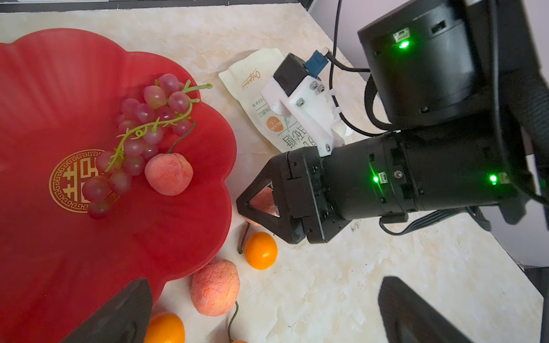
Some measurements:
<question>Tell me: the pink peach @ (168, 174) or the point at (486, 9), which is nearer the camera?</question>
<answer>point at (486, 9)</answer>
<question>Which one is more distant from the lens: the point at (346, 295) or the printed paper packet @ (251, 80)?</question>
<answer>printed paper packet @ (251, 80)</answer>
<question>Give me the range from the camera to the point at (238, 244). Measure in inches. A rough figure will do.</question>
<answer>10</answer>
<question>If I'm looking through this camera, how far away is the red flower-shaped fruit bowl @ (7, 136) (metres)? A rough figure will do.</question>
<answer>0.20</answer>
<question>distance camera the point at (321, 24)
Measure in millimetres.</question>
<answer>606</answer>
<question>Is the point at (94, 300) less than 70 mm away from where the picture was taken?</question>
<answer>no</answer>
